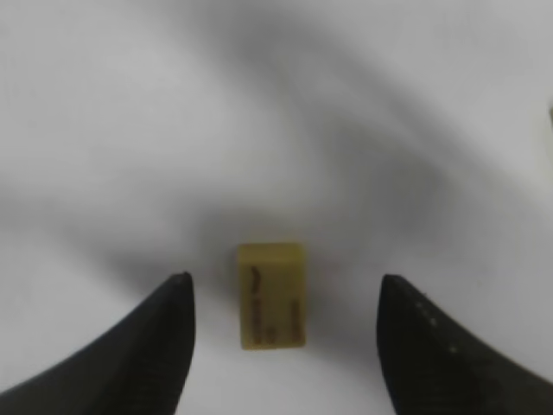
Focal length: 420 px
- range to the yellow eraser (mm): 131
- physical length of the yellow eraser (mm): 33
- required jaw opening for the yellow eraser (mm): 20
